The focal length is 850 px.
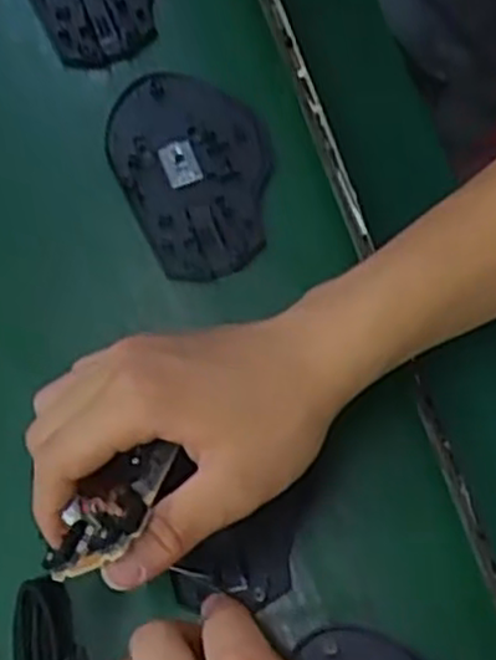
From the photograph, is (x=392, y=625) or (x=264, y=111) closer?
(x=392, y=625)

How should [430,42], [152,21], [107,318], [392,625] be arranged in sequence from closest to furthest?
[392,625] < [107,318] < [152,21] < [430,42]

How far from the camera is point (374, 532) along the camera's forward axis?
368 mm

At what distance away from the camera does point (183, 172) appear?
1.461ft

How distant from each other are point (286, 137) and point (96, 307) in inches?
5.04

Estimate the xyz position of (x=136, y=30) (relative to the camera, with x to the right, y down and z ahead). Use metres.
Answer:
(-0.056, -0.153, 0.492)

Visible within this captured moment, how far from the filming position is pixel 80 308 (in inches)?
17.11

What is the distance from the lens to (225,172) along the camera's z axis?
44.4 cm

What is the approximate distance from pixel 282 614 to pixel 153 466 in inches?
3.48

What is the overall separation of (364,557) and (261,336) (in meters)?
0.107

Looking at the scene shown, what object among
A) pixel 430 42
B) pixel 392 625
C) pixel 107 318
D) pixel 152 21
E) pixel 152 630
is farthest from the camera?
pixel 430 42

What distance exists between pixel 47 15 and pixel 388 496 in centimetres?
31.9

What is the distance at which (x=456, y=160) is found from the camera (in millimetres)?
743

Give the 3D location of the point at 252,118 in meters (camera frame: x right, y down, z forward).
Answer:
(0.004, -0.103, 0.456)

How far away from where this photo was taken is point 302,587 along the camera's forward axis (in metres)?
0.359

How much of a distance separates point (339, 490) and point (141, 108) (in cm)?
22.0

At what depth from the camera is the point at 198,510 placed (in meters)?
0.320

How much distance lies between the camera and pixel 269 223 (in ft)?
1.416

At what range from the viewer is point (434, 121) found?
0.719 m

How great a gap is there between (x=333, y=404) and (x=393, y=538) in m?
0.070

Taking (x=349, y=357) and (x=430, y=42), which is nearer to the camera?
(x=349, y=357)

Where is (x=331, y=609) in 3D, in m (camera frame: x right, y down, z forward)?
(0.035, 0.120, 0.353)

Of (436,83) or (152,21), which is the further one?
(436,83)
